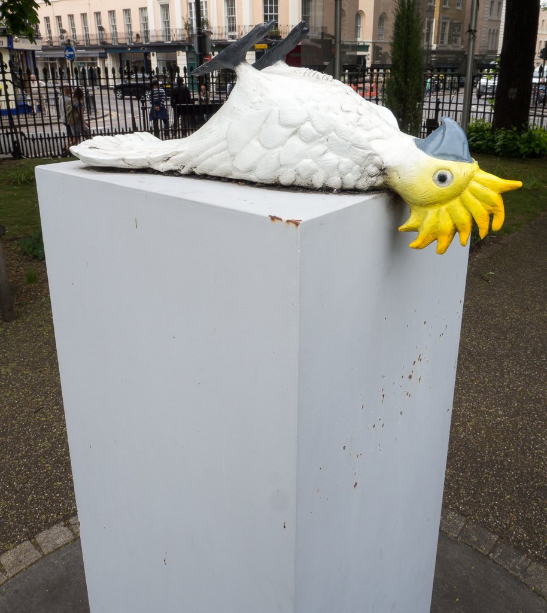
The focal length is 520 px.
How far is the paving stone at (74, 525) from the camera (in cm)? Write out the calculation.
Edge pixels: (72, 516), (77, 536)
Real size: about 10.3 cm
Apparent size = sqrt((77 - 72)^2 + (536 - 516)^2) = 21 px
Distance from the camera = focal length * real size / apparent size = 520 * 10.3 / 21 = 255.0 cm
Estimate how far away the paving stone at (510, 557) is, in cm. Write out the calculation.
Edge pixels: (495, 547), (525, 569)
Real size: about 17.1 cm
Apparent size = sqrt((525 - 495)^2 + (569 - 547)^2) = 37 px
Distance from the camera = focal length * real size / apparent size = 520 * 17.1 / 37 = 240.3 cm
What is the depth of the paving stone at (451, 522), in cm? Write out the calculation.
Edge pixels: (441, 512), (464, 524)
Real size: about 13.0 cm
Apparent size = sqrt((464 - 441)^2 + (524 - 512)^2) = 26 px
Distance from the camera = focal length * real size / apparent size = 520 * 13.0 / 26 = 260.0 cm
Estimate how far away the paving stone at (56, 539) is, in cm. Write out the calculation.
Edge pixels: (39, 546), (69, 529)
Real size: about 16.7 cm
Apparent size = sqrt((69 - 39)^2 + (546 - 529)^2) = 34 px
Distance from the camera = focal length * real size / apparent size = 520 * 16.7 / 34 = 255.4 cm
